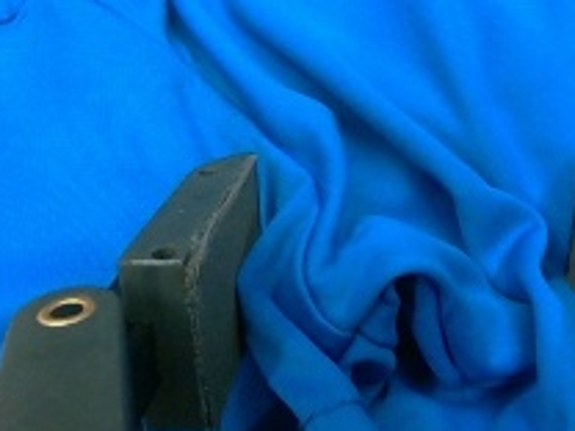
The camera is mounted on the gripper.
(1) Do you think pixel <208, 366> or the shirt at <338, 75> is closer to the camera?
Solution: Should be pixel <208, 366>.
(2) Judge whether pixel <518, 316> lies more than 17 centimeters away from the camera. (yes/no)
Solution: no
(3) Is the camera more than 4.2 centimeters away from pixel <283, 360>? (yes/no)
Solution: yes
(4) Pixel <186, 418> — depth?
Solution: Somewhere near 7.6 centimeters.
(5) what depth is pixel <440, 241> at
Solution: About 9.0 centimeters from the camera.
(6) In this picture, how far from the camera is pixel <496, 324>?
Solution: Looks like 8.5 centimeters.
